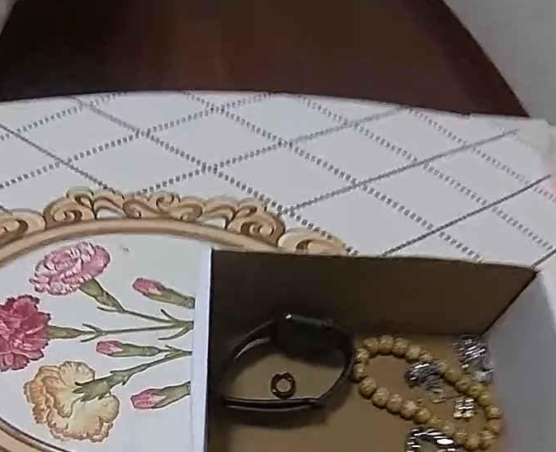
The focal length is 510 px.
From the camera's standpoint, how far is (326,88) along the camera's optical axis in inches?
48.09

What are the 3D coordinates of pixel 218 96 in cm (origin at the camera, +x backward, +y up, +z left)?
(-41.5, 10.9, 4.7)

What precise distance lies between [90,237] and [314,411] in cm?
17.6

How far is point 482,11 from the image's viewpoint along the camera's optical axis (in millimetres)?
1337

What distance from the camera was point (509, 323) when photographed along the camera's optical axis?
0.269 m

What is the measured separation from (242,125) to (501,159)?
0.745ft

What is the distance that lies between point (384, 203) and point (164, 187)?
0.506 feet

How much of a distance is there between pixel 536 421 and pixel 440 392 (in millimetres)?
60

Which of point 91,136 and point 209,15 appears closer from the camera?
point 91,136

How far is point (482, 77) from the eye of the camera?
1363 mm

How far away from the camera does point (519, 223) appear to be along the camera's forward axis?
0.371 meters

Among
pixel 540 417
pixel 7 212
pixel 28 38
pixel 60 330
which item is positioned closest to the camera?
pixel 540 417

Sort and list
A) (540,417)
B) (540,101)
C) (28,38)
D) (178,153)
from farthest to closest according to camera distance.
(28,38) → (540,101) → (178,153) → (540,417)

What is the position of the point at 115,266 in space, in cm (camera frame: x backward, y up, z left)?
(-29.6, -2.4, 9.9)

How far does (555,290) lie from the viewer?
1.095ft

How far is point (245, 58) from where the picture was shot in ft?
4.168

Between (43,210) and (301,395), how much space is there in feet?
0.686

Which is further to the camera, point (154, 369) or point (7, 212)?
point (7, 212)

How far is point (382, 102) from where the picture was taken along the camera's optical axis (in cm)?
122.5

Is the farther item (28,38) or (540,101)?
(28,38)

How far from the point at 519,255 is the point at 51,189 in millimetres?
342

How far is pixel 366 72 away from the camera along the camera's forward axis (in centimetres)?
130.2

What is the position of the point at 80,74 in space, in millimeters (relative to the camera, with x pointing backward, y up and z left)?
(-1159, 394, 469)
